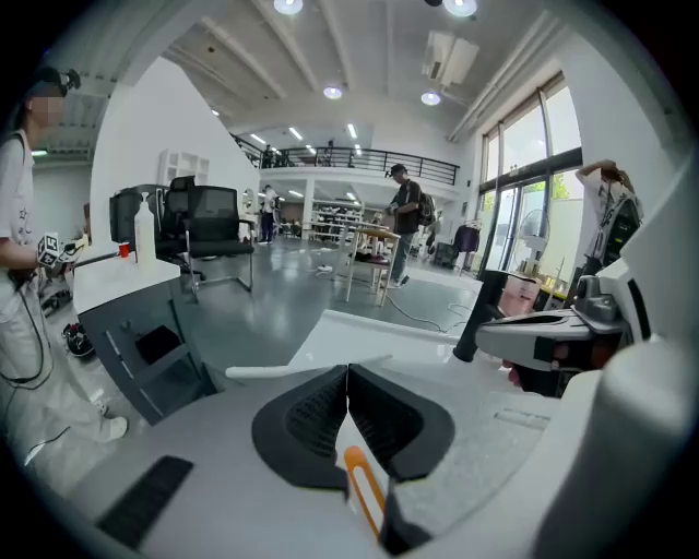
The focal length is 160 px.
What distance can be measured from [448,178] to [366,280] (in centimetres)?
513.0

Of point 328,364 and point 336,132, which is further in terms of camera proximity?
point 336,132

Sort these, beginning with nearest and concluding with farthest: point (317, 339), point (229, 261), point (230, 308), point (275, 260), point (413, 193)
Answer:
point (317, 339)
point (230, 308)
point (413, 193)
point (229, 261)
point (275, 260)

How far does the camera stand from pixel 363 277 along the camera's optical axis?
2366 mm

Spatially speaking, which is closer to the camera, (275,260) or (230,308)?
(230,308)

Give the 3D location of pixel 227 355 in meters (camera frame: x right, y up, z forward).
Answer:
(-0.644, -0.402, 0.721)

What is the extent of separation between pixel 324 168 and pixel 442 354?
19.909 feet

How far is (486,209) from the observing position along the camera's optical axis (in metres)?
3.522

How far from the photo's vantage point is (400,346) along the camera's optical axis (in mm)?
304

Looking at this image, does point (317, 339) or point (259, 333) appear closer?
point (317, 339)

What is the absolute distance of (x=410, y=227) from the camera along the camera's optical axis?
5.956 ft

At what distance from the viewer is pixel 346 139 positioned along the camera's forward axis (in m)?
5.290

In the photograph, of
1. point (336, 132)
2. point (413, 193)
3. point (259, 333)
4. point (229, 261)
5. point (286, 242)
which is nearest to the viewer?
point (259, 333)

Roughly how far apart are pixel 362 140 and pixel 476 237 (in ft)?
17.483

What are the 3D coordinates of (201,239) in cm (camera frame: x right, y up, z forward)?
(-132.0, 36.5, 117.2)

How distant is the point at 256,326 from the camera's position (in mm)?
990

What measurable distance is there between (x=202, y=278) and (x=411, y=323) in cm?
211.4

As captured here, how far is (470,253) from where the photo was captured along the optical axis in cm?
407.9

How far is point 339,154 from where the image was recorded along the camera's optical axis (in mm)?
5099

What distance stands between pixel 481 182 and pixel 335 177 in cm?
450.5

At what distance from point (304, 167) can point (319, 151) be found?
1.104 metres

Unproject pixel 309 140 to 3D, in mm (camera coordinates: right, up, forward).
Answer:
(-1577, 5688, 5425)

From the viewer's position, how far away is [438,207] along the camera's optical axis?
555.5cm
